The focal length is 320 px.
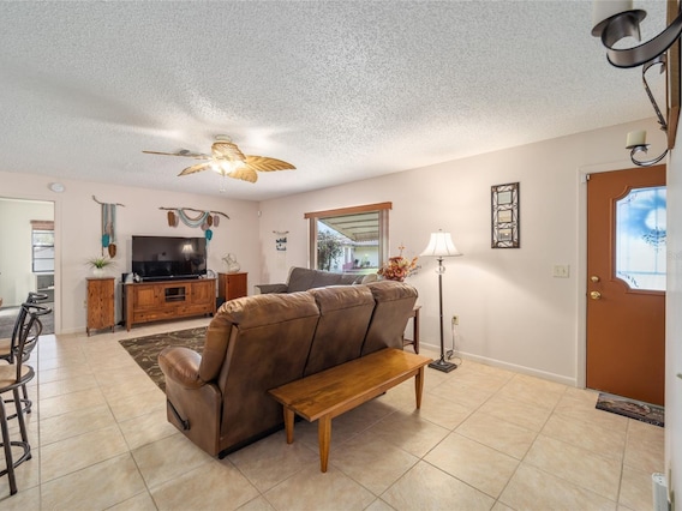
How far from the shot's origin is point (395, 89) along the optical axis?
231 cm

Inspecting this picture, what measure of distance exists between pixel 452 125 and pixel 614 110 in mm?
1231

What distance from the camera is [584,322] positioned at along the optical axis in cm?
316

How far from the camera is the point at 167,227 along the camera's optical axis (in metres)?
5.89

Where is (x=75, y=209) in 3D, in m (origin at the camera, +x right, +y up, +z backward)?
(-4.25, 0.74, -4.90)

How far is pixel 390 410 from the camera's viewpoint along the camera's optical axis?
2.66 meters

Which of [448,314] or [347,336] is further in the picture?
[448,314]

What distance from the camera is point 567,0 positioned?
1559mm

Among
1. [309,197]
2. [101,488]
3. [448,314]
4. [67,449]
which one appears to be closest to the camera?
[101,488]

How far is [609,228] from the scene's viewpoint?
303 cm

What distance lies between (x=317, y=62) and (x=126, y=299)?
16.1 feet

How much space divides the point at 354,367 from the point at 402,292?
2.50ft

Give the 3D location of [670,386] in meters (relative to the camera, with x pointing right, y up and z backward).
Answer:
(1.23, -0.49, -1.27)

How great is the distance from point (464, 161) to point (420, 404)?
2.79 meters

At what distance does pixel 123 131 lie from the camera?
2944 millimetres

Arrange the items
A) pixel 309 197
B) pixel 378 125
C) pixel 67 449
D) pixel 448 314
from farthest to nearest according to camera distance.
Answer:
pixel 309 197 > pixel 448 314 > pixel 378 125 > pixel 67 449

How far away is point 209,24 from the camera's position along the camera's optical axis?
1.62 metres

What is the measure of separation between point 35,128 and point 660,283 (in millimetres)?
5678

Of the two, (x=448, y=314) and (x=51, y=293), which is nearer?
(x=448, y=314)

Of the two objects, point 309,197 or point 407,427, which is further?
point 309,197

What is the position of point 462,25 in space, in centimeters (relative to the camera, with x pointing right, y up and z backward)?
(62, 119, -170)

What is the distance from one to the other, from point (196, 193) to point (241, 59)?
4.76 metres

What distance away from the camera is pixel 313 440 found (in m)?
2.19
